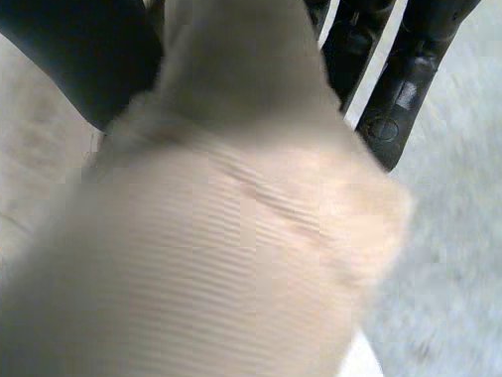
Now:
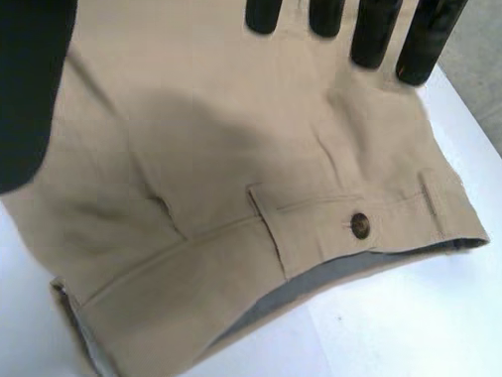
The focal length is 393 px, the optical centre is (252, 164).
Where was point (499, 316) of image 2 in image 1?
out of view
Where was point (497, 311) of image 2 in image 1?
out of view
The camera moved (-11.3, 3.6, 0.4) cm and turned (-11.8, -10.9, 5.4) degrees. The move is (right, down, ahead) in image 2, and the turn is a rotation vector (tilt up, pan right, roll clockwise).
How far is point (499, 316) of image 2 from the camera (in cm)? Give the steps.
Same point in image 1: out of view, so can't triangulate
Estimated depth ≈ 40.8 cm
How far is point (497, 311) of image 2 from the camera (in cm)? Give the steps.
Same point in image 1: out of view, so can't triangulate
Estimated depth ≈ 41.2 cm
